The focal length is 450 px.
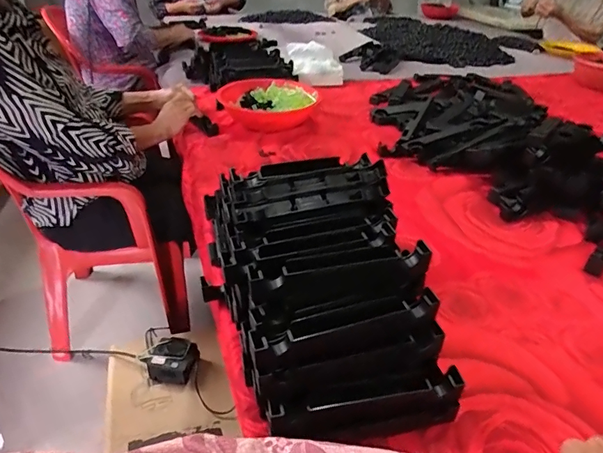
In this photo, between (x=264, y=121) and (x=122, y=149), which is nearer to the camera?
(x=122, y=149)

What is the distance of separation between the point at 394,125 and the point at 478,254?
0.55m

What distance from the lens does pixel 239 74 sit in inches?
50.34

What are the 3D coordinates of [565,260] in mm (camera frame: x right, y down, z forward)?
(426, 56, 720)

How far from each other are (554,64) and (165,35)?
6.055ft

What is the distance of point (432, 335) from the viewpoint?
1.530ft

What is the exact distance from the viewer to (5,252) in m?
1.36

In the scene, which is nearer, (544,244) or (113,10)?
(544,244)

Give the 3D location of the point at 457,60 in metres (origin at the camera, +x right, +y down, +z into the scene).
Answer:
(0.728, -0.776, 2.089)

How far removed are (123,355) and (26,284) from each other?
60.2 centimetres

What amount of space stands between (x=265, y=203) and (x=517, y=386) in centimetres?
36.8

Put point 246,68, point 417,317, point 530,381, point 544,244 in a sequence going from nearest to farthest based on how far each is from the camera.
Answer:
point 417,317 → point 530,381 → point 544,244 → point 246,68

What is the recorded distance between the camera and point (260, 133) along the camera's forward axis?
3.719ft

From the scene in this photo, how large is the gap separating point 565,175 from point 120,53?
1694 mm

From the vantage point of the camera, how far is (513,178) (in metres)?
0.89

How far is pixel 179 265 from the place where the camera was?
1.05 metres

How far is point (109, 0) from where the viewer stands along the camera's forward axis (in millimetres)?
1733

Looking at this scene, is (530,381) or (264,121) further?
(264,121)

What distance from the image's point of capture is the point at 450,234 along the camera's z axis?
30.20 inches

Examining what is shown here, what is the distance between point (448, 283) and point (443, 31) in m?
2.02

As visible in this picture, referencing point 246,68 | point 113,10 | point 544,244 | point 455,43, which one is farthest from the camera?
point 455,43

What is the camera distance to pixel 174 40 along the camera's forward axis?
188.8 cm

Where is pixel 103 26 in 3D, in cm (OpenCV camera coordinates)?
(-75.5, -76.1, 170.3)
